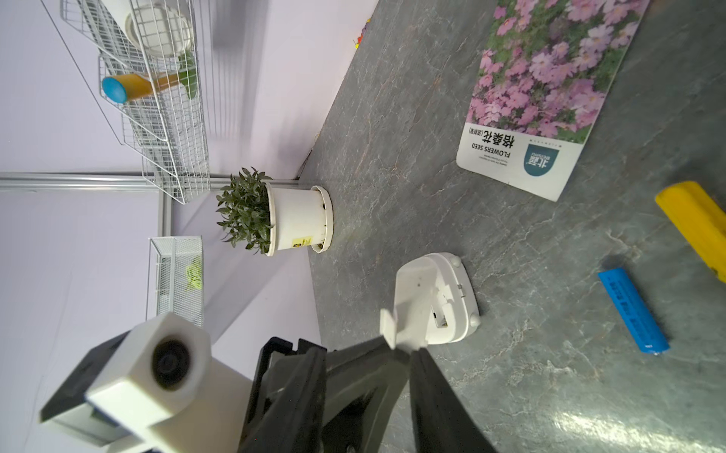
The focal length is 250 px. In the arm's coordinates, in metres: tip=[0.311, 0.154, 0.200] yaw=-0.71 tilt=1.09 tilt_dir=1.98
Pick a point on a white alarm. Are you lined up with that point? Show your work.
White alarm: at (452, 298)
Going straight down, the gripper lands at: (589, 285)
Offset right in the picture ≈ -0.098 m
Offset up in the picture ≈ -0.035 m
Picture right, in the arm's axes = (cos(yaw), sin(yaw)) = (cos(-0.71), sin(-0.71)) = (0.758, -0.652)
Picture up, in the arm's axes = (-sin(yaw), cos(yaw)) = (0.652, 0.758)
Move = offset right · picture right + offset up · picture up = -0.098 · (0.758, -0.652) + (-0.035) · (0.652, 0.758) = (-0.097, 0.037) m
Goal = tip + move = (0.311, 0.154) + (-0.097, 0.037) = (0.214, 0.191) m
Length of the move = √((-0.097)² + 0.037²) = 0.104 m
Lined up (within 0.02 m)? 0.104 ≥ 0.02, so no
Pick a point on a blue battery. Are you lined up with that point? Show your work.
Blue battery: at (632, 310)
Going straight down, the gripper lands at: (589, 285)
Offset right in the picture ≈ 0.026 m
Offset up in the picture ≈ -0.006 m
Picture right, in the arm's axes = (cos(yaw), sin(yaw)) = (cos(-0.71), sin(-0.71)) = (0.758, -0.652)
Picture up, in the arm's axes = (-sin(yaw), cos(yaw)) = (0.652, 0.758)
Move = offset right · picture right + offset up · picture up = 0.026 · (0.758, -0.652) + (-0.006) · (0.652, 0.758) = (0.016, -0.021) m
Goal = tip + move = (0.311, 0.154) + (0.016, -0.021) = (0.327, 0.133) m
Length of the move = √(0.016² + (-0.021)²) = 0.026 m
Lined up (within 0.02 m)? 0.026 ≥ 0.02, so no
